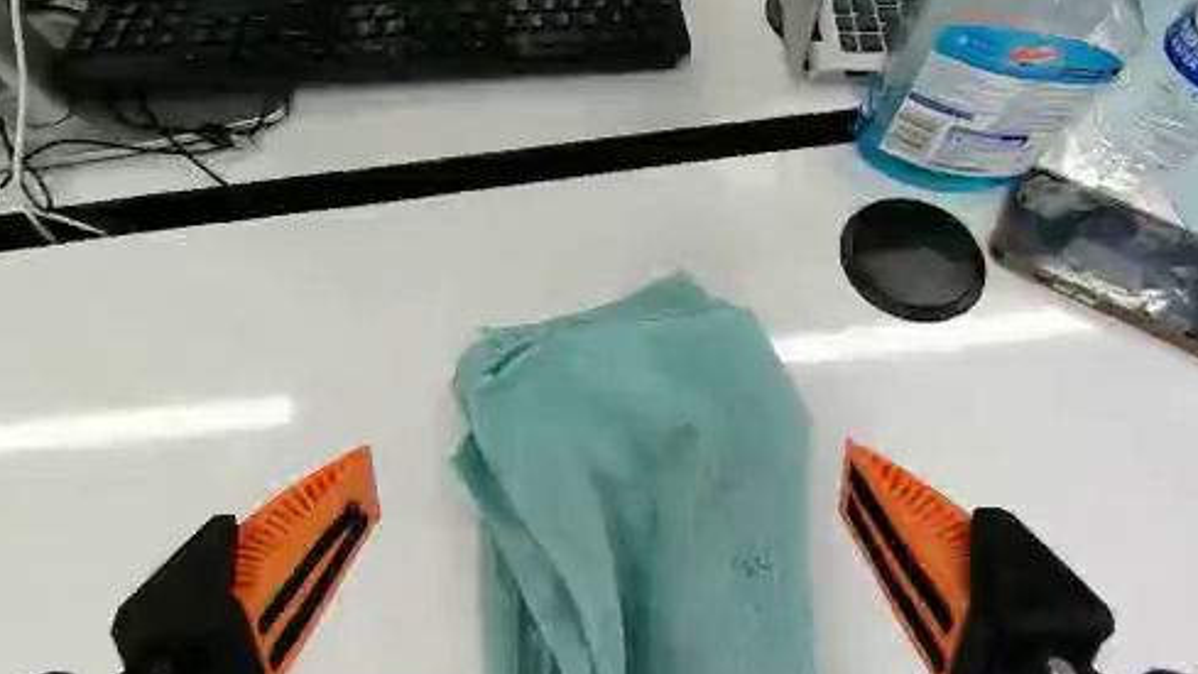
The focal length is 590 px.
To fit around the round black disc, the fingers should spread four inches.
Of the black keyboard and the phone, nearest the camera position is the phone.
The camera is separated from the round black disc by fifteen inches.
The picture puts the spray bottle at a depth of twelve inches.
